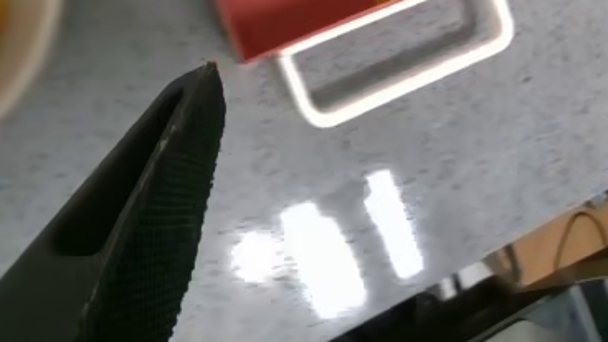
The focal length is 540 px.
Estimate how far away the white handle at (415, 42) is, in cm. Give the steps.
Actual size: about 15.2 cm
Opposite edges: (291, 94), (508, 5)
Size in the image = sqrt((508 - 291)^2 + (94 - 5)^2) = 235 px
Depth = focal length * actual size / size in the image = 540 * 15.2 / 235 = 34.9 cm
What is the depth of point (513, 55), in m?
0.393
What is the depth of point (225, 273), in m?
0.335
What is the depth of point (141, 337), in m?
0.078
